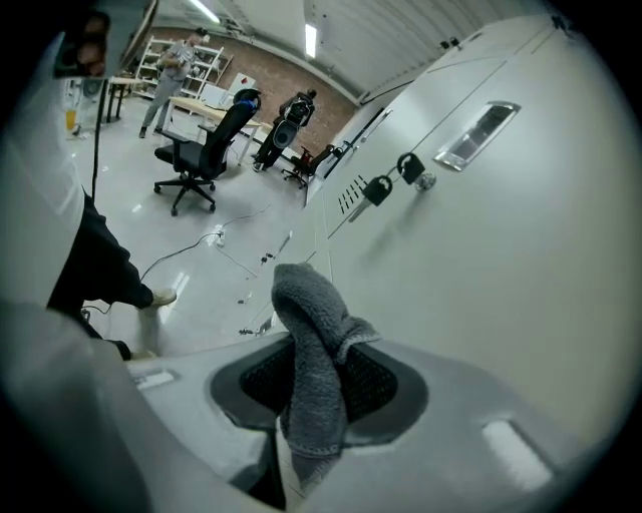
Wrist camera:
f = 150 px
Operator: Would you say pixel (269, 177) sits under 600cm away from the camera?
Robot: Yes.
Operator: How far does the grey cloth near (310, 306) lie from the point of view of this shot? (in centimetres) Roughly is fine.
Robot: 9
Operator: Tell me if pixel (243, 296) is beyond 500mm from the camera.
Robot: Yes.
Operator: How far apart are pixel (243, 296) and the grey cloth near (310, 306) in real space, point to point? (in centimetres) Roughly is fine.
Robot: 114
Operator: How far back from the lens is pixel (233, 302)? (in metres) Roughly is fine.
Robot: 0.97
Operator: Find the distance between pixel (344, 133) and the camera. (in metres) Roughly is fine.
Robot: 3.00
